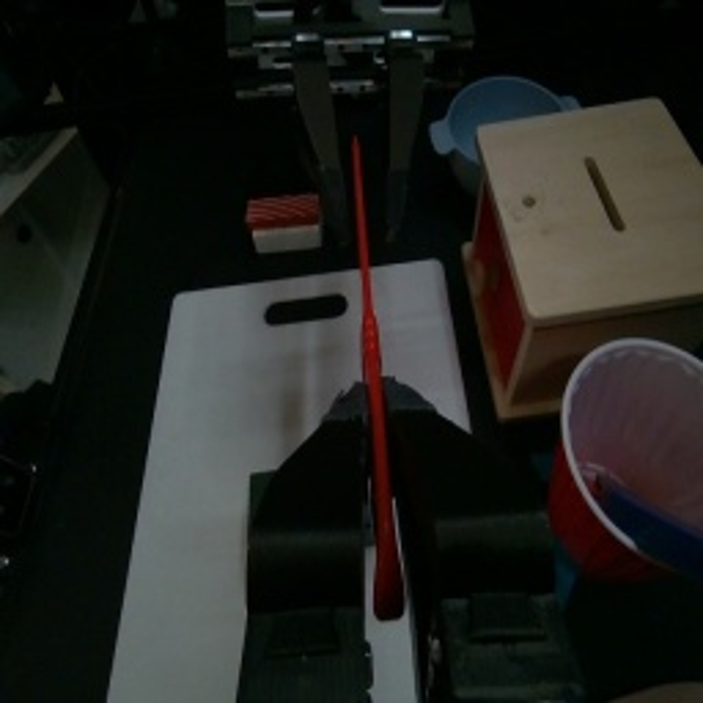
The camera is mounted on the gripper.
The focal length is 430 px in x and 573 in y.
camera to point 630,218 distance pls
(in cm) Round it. 30 cm.
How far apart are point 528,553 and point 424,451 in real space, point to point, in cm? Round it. 3 cm.
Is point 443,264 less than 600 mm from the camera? Yes.
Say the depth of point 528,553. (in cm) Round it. 7 cm.
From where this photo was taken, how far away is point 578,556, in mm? 276 mm.
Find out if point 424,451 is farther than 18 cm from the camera No.
